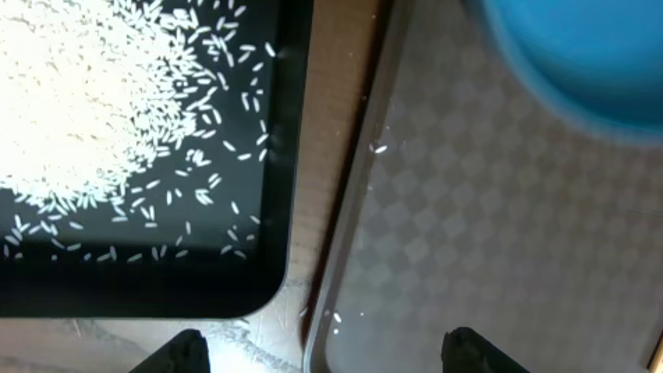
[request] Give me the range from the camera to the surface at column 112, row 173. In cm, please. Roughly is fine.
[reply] 21 cm
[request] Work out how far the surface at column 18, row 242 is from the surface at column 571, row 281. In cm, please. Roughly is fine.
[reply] 30 cm
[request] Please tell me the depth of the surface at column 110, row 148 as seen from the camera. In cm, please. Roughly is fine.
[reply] 20 cm
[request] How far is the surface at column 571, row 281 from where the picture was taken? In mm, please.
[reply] 277 mm
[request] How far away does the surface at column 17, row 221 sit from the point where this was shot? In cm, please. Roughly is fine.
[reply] 20 cm
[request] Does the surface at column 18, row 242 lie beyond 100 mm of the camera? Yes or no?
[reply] yes
